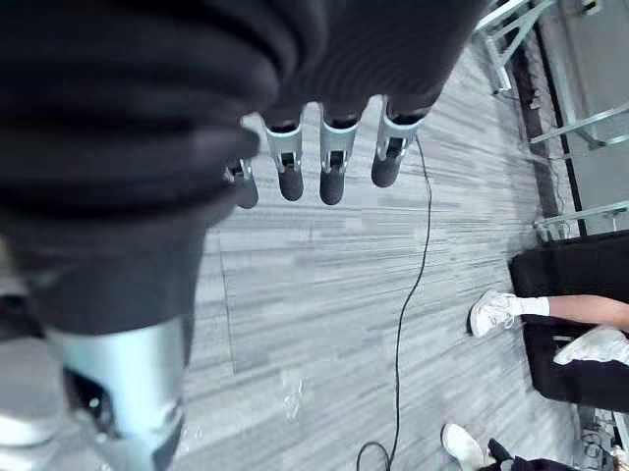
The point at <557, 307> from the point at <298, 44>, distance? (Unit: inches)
68.1 in.
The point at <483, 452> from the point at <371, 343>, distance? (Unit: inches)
29.7 in.
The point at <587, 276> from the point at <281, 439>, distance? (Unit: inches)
64.4 in.
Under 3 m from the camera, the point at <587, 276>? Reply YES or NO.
YES.
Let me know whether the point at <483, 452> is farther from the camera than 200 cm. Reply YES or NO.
NO.
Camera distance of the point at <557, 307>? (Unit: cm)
135.2 cm.
